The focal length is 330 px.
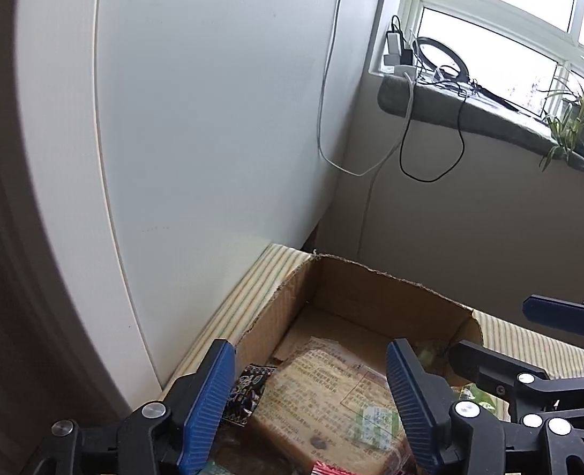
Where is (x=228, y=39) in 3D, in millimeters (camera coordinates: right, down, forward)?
(-42, -129, 184)

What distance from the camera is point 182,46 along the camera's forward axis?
0.489 feet

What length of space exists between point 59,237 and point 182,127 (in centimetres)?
9.9

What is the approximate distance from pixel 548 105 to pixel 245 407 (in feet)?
2.973

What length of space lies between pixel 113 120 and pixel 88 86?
2.8 cm

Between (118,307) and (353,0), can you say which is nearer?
(118,307)

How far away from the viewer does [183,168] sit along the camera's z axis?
19.6cm

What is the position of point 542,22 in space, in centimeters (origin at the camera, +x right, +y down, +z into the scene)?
(99.4, -91.6, 83.2)

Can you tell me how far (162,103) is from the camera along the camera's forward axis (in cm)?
15.4

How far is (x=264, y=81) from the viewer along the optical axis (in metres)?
0.256

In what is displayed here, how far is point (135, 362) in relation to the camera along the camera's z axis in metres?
0.186

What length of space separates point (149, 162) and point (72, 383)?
244 millimetres

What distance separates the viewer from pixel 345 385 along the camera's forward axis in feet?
0.647

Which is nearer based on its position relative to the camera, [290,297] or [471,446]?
[471,446]

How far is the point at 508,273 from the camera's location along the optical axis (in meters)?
0.670

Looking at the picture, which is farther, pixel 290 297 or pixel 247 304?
pixel 247 304

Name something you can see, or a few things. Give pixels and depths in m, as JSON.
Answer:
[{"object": "grey windowsill", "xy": [504, 118], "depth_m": 0.542}, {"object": "open cardboard box", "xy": [359, 279], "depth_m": 0.295}, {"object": "black patterned packet", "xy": [247, 389], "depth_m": 0.198}, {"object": "large wrapped bread block", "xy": [332, 402], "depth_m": 0.188}]

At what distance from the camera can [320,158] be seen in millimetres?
529
